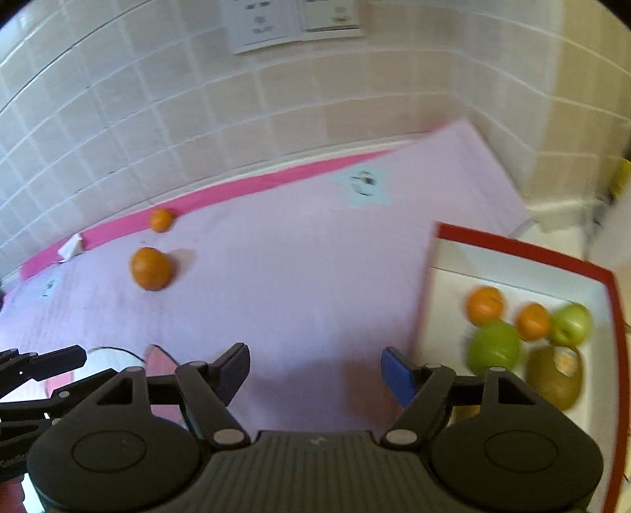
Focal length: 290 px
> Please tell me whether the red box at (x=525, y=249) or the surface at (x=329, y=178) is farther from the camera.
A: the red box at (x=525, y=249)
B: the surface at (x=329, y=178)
B: the surface at (x=329, y=178)
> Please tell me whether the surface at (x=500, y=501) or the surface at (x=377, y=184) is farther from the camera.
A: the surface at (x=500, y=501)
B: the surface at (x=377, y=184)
B: the surface at (x=377, y=184)
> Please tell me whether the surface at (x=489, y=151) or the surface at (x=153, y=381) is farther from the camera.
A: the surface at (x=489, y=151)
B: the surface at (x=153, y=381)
A: the surface at (x=489, y=151)
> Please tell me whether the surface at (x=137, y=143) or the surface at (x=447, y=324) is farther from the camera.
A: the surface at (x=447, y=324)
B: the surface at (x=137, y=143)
B: the surface at (x=137, y=143)
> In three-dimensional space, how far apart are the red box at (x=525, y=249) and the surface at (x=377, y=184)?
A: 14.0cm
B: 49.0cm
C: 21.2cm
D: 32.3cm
C: 21.2cm
